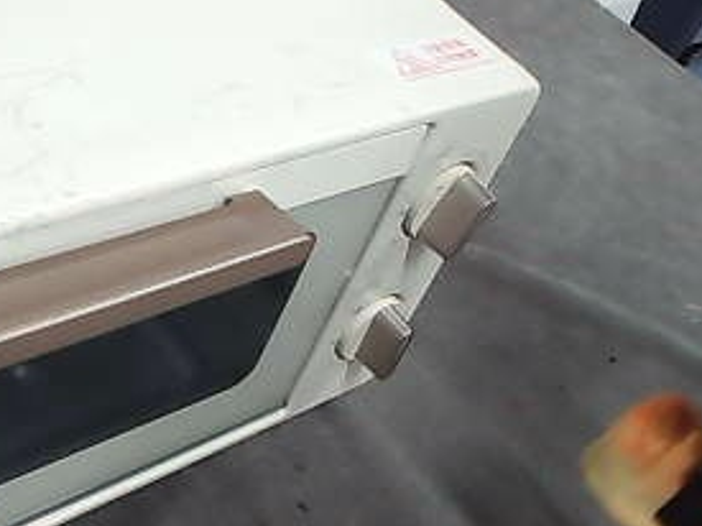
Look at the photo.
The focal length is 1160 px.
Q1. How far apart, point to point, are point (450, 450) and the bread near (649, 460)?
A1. 5.7 inches

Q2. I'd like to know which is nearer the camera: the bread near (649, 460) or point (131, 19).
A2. point (131, 19)

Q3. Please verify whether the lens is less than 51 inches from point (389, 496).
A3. yep

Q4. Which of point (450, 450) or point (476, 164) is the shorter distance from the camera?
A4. point (476, 164)

